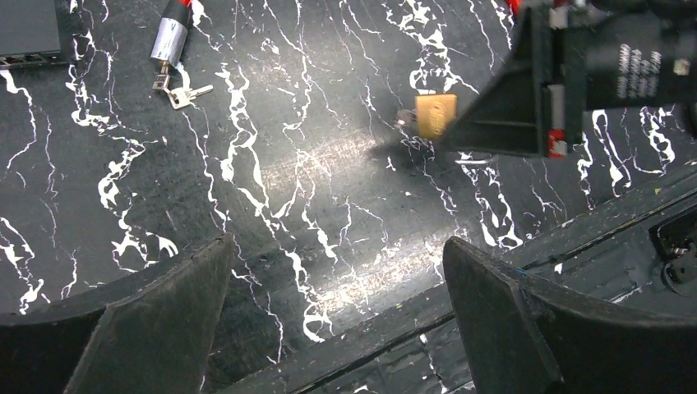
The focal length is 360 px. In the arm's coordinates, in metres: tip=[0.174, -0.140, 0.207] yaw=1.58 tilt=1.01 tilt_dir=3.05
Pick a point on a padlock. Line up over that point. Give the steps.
Padlock: pixel (434, 116)
Going straight down, the gripper lands at: (306, 244)
Gap right in the picture: about 0.096 m
Gap up in the picture: about 0.102 m
Picture right, in the arm's axes = (cos(yaw), sin(yaw)) = (cos(1.58), sin(1.58)) = (-0.009, 1.000)
Picture up, in the arm's axes = (-sin(yaw), cos(yaw)) = (-1.000, -0.009)
Move = gap right * picture right + gap up * picture up = 0.096 * (-0.009, 1.000) + 0.102 * (-1.000, -0.009) = (-0.103, 0.095) m
Target = tip + move = (0.174, -0.140) + (-0.103, 0.095) = (0.071, -0.045) m
Length of the move = sqrt((-0.103)^2 + 0.095^2) = 0.140 m
Lined up already (within 0.02 m)? 0.140 >= 0.02, so no
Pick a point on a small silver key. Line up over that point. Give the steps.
Small silver key: pixel (186, 95)
Going straight down, the gripper lands at: (306, 244)
Gap right in the picture: about -0.117 m
Gap up in the picture: about 0.139 m
Picture right, in the arm's axes = (cos(yaw), sin(yaw)) = (cos(1.58), sin(1.58)) = (-0.009, 1.000)
Picture up, in the arm's axes = (-sin(yaw), cos(yaw)) = (-1.000, -0.009)
Move = gap right * picture right + gap up * picture up = -0.117 * (-0.009, 1.000) + 0.139 * (-1.000, -0.009) = (-0.138, -0.118) m
Target = tip + move = (0.174, -0.140) + (-0.138, -0.118) = (0.036, -0.258) m
Length of the move = sqrt((-0.138)^2 + (-0.118)^2) = 0.182 m
Lined up already (within 0.02 m)? 0.182 >= 0.02, so no
